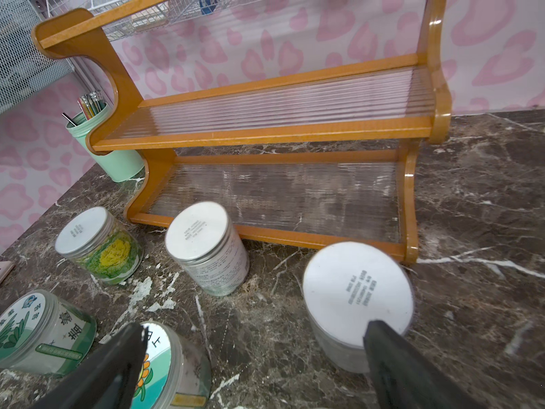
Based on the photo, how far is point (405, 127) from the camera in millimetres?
218

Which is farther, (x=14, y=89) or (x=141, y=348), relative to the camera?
(x=14, y=89)

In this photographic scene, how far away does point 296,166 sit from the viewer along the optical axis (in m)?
0.457

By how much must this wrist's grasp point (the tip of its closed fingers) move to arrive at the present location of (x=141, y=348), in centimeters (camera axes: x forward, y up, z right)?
(-0.5, -0.4, -4.6)

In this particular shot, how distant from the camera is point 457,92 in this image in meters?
0.468

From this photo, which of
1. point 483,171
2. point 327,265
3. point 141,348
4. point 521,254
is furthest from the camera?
point 483,171

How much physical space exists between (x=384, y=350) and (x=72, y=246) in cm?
40.3

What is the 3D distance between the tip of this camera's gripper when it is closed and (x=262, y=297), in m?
0.227

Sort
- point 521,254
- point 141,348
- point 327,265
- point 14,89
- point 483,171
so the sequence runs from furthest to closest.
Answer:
point 14,89
point 483,171
point 521,254
point 327,265
point 141,348

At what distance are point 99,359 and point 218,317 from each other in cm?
25.8

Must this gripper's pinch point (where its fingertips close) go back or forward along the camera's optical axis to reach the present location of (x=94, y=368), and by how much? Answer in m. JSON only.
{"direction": "back", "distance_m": 0.031}

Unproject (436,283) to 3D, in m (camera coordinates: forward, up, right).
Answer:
(0.284, -0.086, 0.188)

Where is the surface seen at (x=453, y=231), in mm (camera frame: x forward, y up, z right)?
(319, -32, 232)

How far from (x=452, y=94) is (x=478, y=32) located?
94 millimetres

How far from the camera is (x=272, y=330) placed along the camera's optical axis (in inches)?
11.16

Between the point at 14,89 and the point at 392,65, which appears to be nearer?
the point at 392,65

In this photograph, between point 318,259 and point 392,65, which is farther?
point 392,65

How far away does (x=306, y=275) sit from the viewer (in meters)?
0.213

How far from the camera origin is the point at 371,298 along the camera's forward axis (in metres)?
0.191

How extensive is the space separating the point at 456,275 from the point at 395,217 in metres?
0.092

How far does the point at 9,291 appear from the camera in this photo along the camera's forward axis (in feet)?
1.362

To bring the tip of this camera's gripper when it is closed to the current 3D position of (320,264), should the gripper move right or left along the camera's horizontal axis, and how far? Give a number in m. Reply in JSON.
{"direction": "right", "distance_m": 0.051}

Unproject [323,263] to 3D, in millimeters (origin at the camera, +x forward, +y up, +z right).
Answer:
(217, -51, 46)

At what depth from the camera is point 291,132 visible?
0.253m

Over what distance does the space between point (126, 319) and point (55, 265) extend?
0.845ft

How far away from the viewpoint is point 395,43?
17.37 inches

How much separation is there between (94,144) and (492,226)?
23.45 inches
